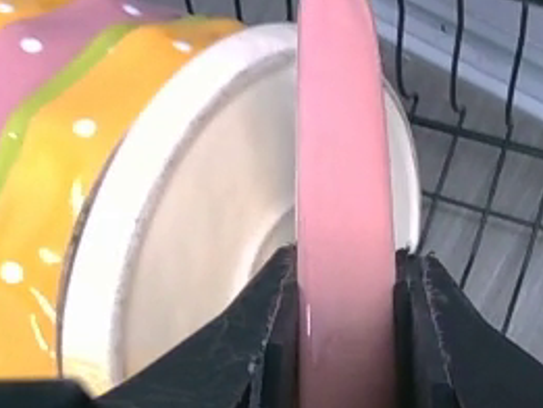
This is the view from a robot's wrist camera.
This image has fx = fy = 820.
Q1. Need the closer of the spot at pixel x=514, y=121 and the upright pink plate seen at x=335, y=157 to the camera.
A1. The upright pink plate seen at x=335, y=157.

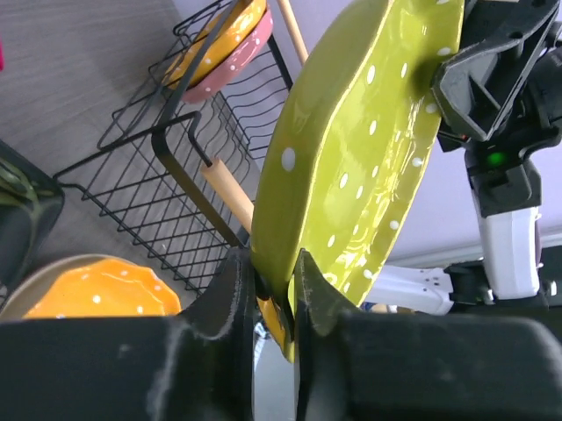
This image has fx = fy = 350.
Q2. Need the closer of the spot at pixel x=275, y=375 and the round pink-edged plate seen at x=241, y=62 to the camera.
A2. The round pink-edged plate seen at x=241, y=62.

